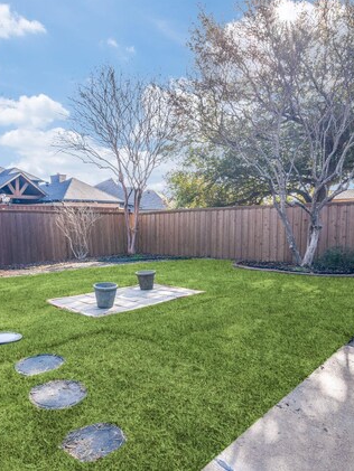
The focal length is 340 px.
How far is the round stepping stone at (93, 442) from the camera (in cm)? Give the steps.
Edge pixels: (64, 451), (121, 429)
Real size ≈ 28.9 cm
Size in the image = √((121 − 64)² + (451 − 429)²) = 61 px
Depth = focal length × real size / size in the image = 340 × 28.9 / 61 = 161.1 cm
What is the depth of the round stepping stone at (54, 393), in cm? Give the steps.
Edge pixels: (28, 396), (86, 392)
Real size ≈ 35.0 cm
Size in the image = √((86 − 28)² + (396 − 392)²) = 58 px
Depth = focal length × real size / size in the image = 340 × 35.0 / 58 = 205.2 cm
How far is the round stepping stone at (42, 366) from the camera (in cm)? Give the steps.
Edge pixels: (15, 370), (63, 358)
Real size ≈ 36.6 cm
Size in the image = √((63 − 15)² + (370 − 358)²) = 49 px
Depth = focal length × real size / size in the image = 340 × 36.6 / 49 = 254.0 cm
